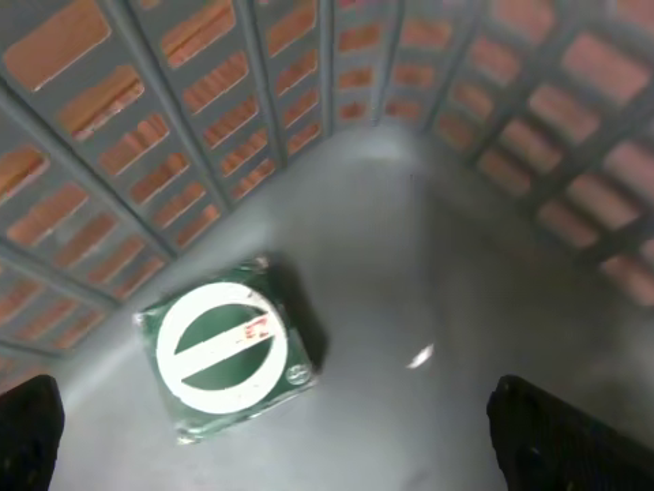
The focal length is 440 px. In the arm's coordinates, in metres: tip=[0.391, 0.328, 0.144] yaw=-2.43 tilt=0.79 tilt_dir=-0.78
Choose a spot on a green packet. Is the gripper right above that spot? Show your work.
Green packet: pixel (230, 363)
Where the gripper would land: (285, 400)
Offset right in the picture ≈ -0.023 m
Offset up in the picture ≈ 0.015 m
Picture right, in the arm's axes = (cos(yaw), sin(yaw)) = (cos(-2.43), sin(-2.43)) = (-0.757, -0.653)
Picture up, in the arm's axes = (-sin(yaw), cos(yaw)) = (0.653, -0.757)
Move = offset right * picture right + offset up * picture up = -0.023 * (-0.757, -0.653) + 0.015 * (0.653, -0.757) = (0.027, 0.004) m
New position = tip + move = (0.391, 0.328) + (0.027, 0.004) = (0.418, 0.332) m
Length of the move = sqrt(0.027^2 + 0.004^2) = 0.027 m
Lined up (within 0.02 m)? 0.027 >= 0.02, so no
